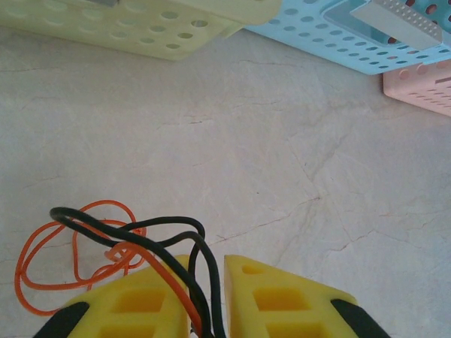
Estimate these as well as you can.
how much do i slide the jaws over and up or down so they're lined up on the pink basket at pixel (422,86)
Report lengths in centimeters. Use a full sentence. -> Move the gripper 19.5 cm to the right and 1.6 cm up.
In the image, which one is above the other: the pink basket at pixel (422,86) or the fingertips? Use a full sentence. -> In the image, the pink basket at pixel (422,86) is above the fingertips.
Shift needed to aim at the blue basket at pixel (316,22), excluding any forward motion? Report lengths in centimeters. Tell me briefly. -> Just 7.3 cm to the right and 6.8 cm up.
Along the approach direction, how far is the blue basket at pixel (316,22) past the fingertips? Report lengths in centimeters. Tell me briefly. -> 14.5 cm or so.
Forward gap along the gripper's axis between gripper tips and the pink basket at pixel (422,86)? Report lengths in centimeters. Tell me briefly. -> I'd say 19.7 cm.
